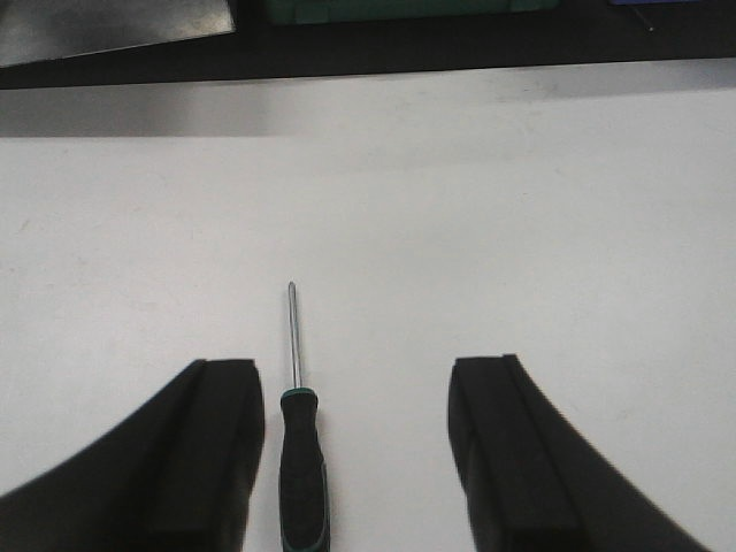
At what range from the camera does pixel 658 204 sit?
1.756 ft

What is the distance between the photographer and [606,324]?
0.450 m

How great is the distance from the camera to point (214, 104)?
608 mm

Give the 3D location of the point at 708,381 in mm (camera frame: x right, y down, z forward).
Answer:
(261, 95, 422)

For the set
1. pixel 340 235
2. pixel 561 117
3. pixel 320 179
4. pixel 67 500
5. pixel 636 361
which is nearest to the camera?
pixel 67 500

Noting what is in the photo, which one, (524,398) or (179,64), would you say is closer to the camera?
(524,398)

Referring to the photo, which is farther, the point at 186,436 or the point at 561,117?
the point at 561,117

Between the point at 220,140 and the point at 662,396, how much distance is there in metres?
0.447

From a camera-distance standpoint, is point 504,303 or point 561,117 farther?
point 561,117

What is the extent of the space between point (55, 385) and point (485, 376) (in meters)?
0.390

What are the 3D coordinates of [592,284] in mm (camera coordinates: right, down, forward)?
(198, 27, 474)

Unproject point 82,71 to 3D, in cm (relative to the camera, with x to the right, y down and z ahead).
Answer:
(-29.5, -19.6, 62.0)

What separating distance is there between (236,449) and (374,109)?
1.827 ft

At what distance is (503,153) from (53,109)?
46.4 centimetres

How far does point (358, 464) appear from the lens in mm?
375

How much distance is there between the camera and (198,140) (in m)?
0.571

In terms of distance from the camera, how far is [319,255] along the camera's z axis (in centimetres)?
48.5

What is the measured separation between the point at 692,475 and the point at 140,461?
412 mm

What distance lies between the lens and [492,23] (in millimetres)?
662

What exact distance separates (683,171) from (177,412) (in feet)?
1.969

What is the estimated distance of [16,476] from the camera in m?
0.363

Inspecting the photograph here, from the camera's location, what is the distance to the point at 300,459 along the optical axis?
34.3 centimetres

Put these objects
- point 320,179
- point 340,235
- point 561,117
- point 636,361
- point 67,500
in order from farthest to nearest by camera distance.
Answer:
1. point 561,117
2. point 320,179
3. point 340,235
4. point 636,361
5. point 67,500
